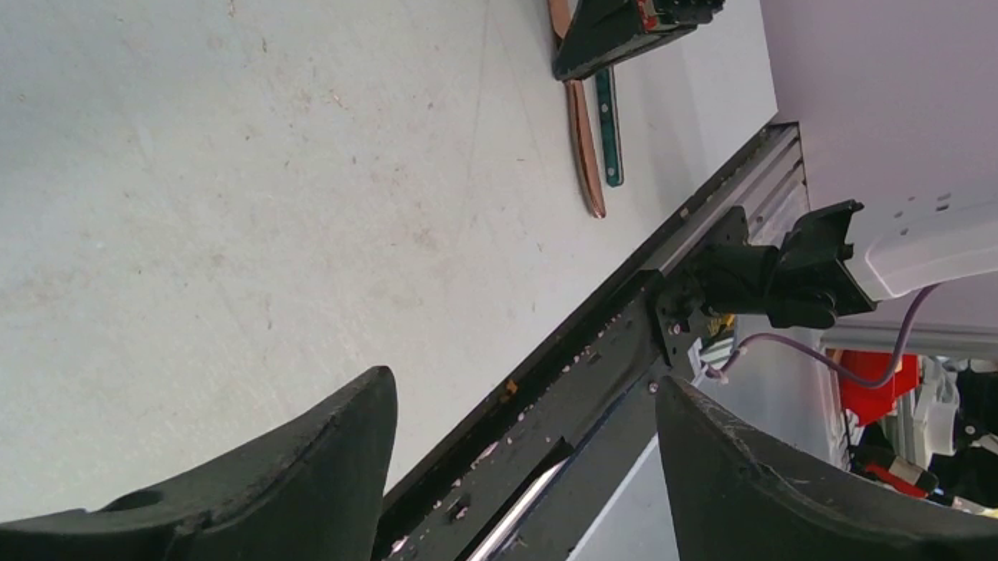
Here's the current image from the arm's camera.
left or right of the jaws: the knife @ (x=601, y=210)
Right, that's it.
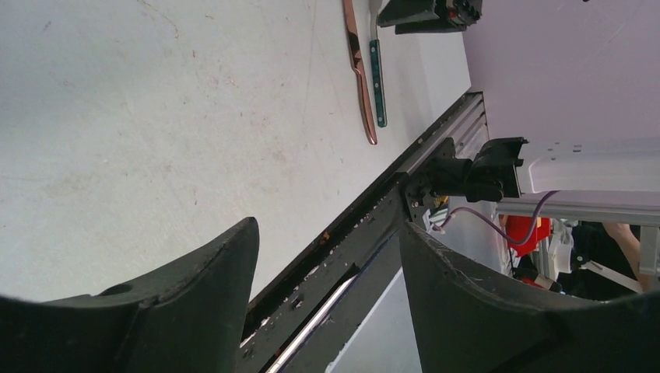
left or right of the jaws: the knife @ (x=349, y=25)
Right, that's it.
